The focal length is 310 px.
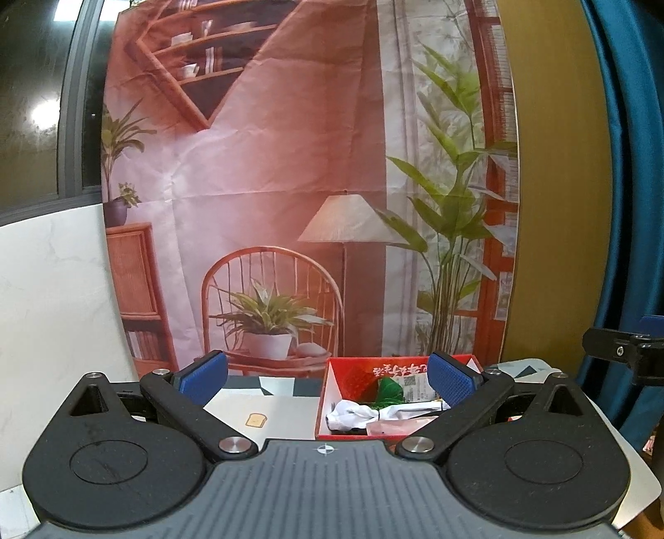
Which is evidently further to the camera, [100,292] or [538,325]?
[100,292]

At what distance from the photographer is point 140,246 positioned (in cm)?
79.6

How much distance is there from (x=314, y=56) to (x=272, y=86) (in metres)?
0.14

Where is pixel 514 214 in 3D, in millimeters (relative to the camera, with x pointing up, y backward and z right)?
(179, -733, 520)

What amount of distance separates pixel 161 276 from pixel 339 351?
56.9cm

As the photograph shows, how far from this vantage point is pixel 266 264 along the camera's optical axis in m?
0.81

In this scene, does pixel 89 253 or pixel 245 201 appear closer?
pixel 245 201

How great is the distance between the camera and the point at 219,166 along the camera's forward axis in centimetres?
73.6

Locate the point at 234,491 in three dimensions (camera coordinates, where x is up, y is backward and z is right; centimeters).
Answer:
(-3.9, -4.6, -1.7)

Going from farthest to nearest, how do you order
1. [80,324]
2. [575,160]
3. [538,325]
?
[80,324] → [538,325] → [575,160]

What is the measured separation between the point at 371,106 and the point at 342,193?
0.777 ft

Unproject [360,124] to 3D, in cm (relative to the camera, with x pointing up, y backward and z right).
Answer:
(38.2, -69.6, 8.3)

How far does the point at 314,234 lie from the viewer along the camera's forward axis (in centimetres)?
77.9

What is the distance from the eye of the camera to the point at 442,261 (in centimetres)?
78.5

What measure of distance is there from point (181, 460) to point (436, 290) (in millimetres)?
826

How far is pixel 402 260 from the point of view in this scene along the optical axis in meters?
0.79

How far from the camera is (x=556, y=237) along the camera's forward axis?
673 millimetres

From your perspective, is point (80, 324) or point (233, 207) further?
point (80, 324)

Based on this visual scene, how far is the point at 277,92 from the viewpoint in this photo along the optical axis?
2.216 ft

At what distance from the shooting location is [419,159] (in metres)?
0.71

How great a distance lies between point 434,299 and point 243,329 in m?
0.54

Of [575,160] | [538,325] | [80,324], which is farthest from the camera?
[80,324]

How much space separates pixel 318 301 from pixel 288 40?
714 mm
